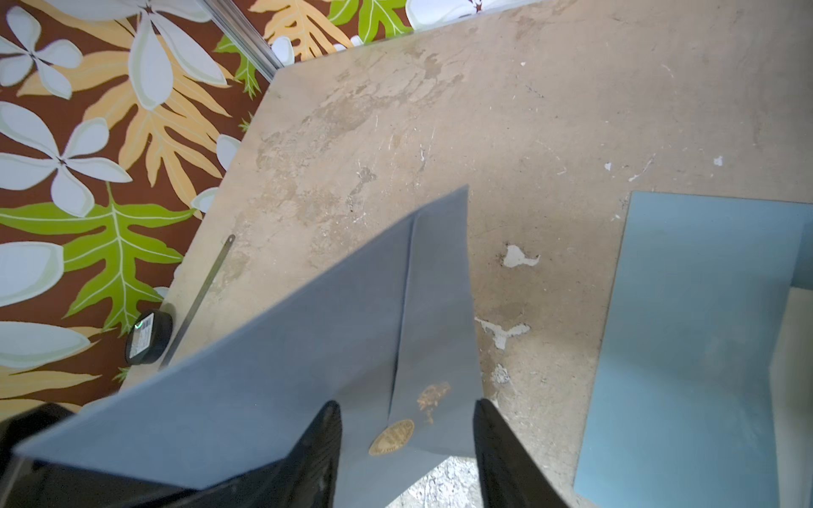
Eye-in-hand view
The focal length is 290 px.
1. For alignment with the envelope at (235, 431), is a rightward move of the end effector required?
no
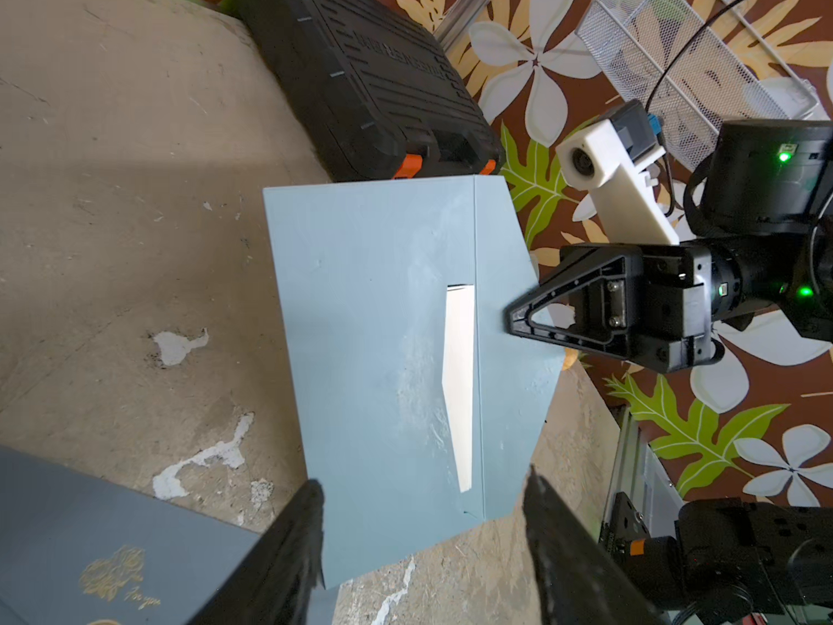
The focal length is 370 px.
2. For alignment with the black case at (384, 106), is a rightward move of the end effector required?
no
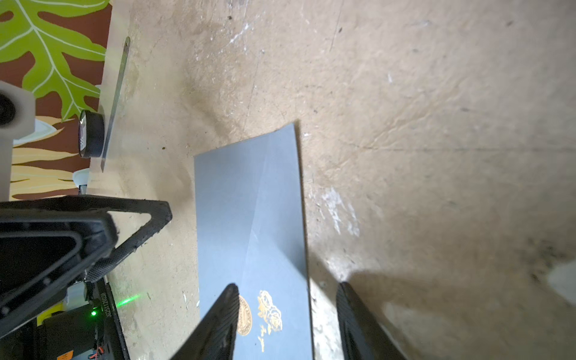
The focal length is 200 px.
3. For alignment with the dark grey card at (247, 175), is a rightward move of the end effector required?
no
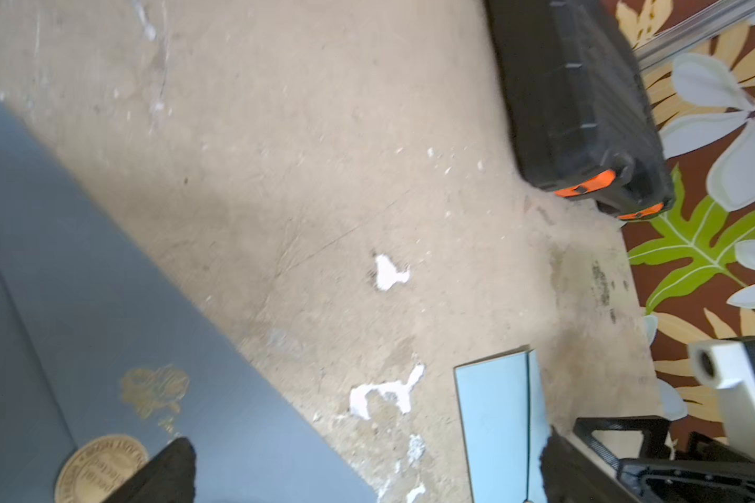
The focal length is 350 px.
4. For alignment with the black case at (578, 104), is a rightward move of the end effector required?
yes
